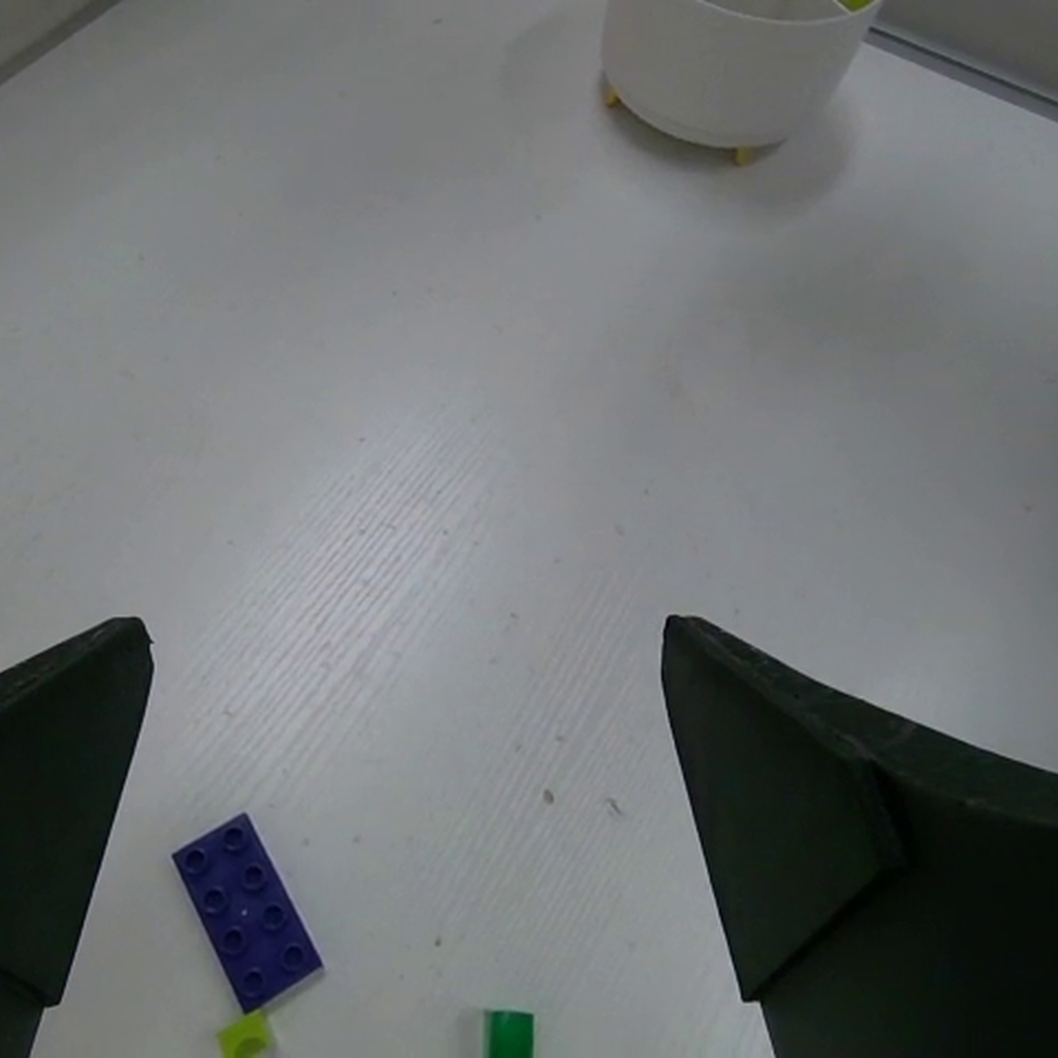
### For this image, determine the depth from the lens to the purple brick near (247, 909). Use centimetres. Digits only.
31.7

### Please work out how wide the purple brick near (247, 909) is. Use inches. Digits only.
1.2

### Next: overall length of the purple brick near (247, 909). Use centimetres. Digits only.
6.3

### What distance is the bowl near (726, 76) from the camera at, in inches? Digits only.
18.5

